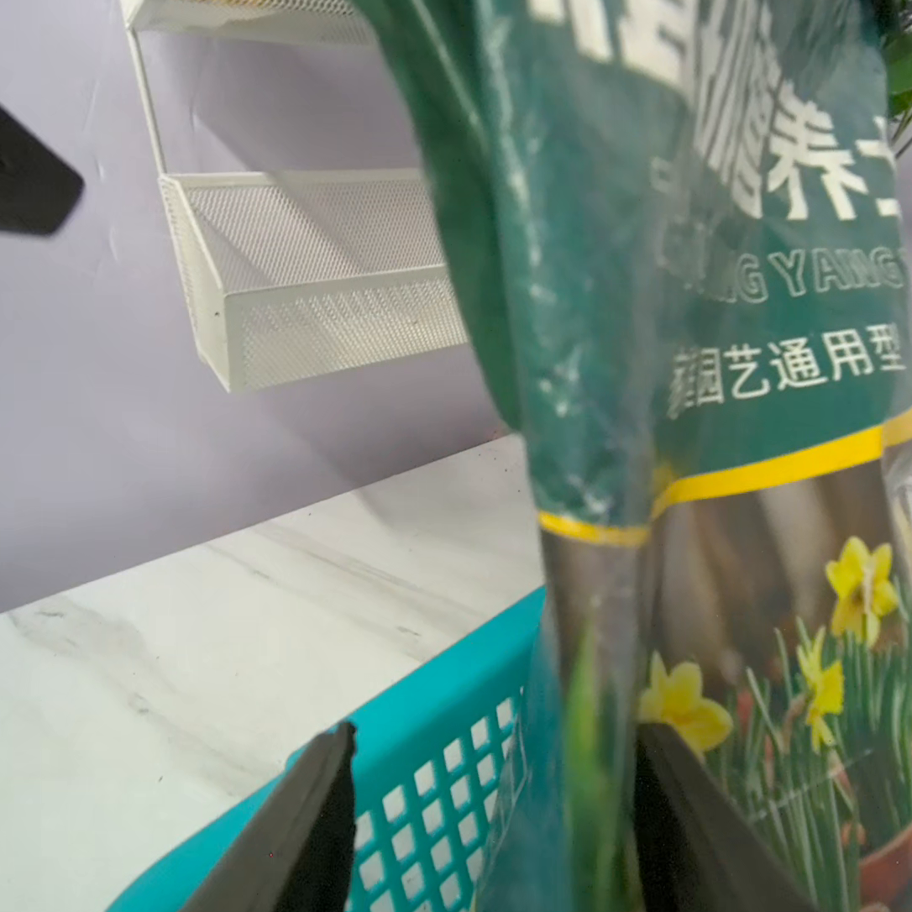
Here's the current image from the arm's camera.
### camera view, up or down, to get the fingers pointed at the dark green fertilizer bag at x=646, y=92
up

### Relative to the gripper, how far over to the left or right is the dark green fertilizer bag (meters)? Roughly is fine.
right 0.02

